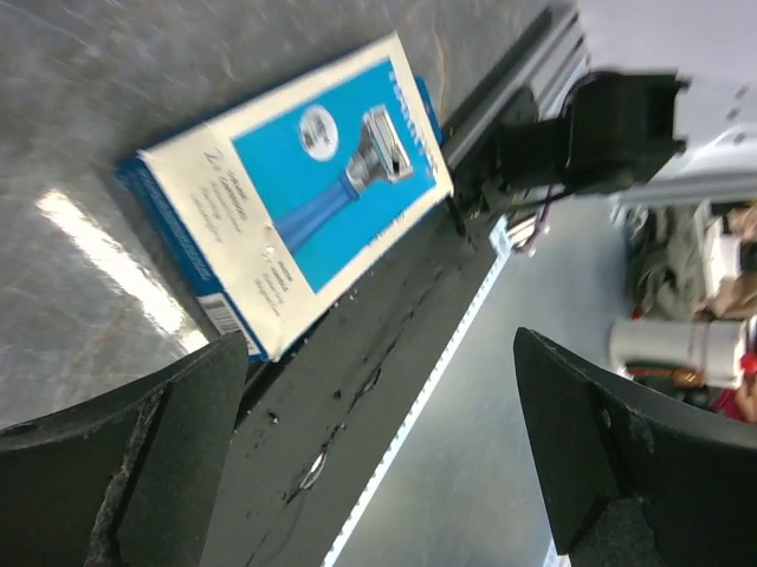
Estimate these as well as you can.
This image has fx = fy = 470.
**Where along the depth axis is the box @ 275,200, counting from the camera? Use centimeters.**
The distance from the camera to the box @ 275,200 is 23.4 centimeters.

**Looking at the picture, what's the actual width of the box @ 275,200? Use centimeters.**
The physical width of the box @ 275,200 comes out to 11.1 centimeters.

